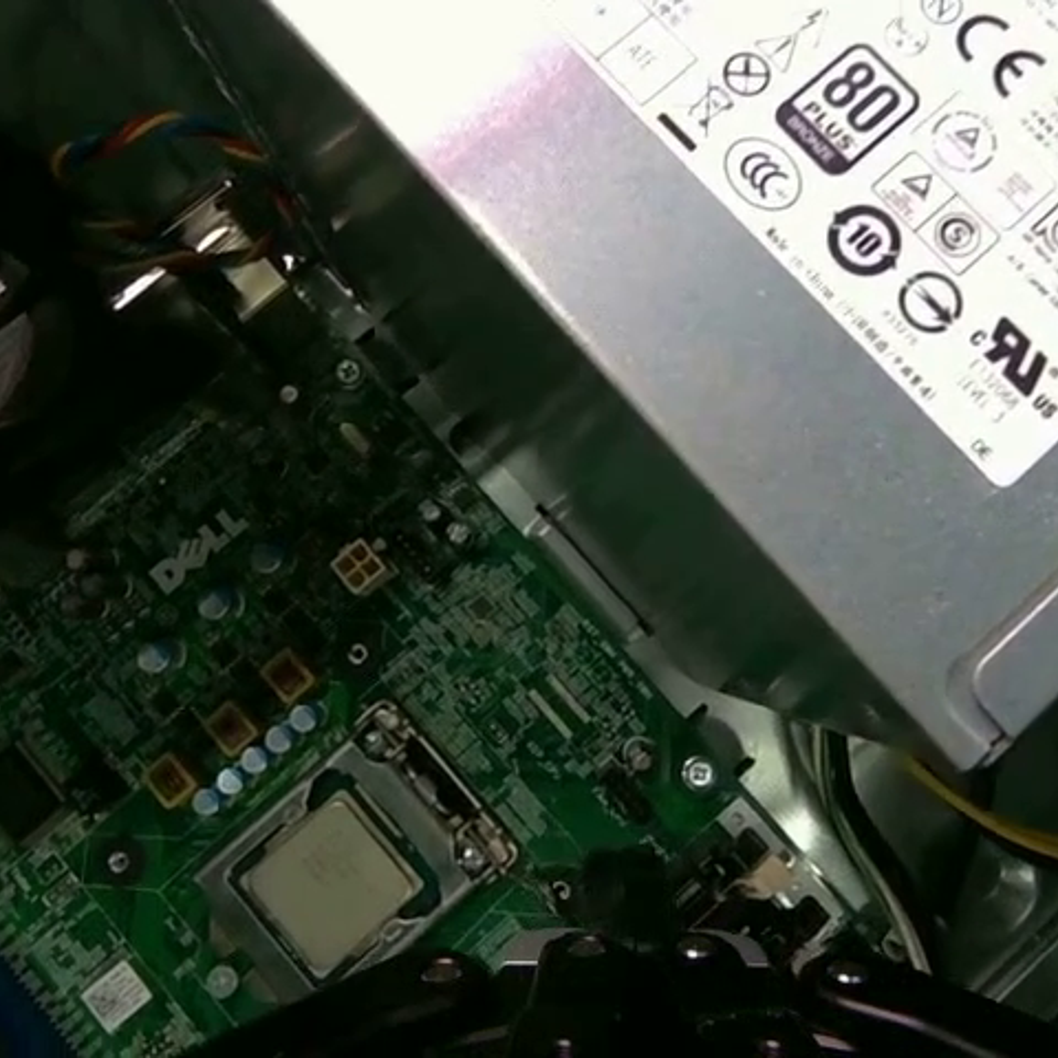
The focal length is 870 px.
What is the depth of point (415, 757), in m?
0.211
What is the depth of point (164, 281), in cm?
19.1
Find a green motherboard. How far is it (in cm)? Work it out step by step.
Position in the image: (300, 728)
Edge pixels: (10, 965), (531, 551)
Size in pixels = √((531 - 10)² + (965 - 551)²) = 665 px
Real size ≈ 15.9 cm
Distance from the camera = focal length × real size / size in pixels = 870 × 15.9 / 665 = 20.8 cm
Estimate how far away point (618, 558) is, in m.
0.176
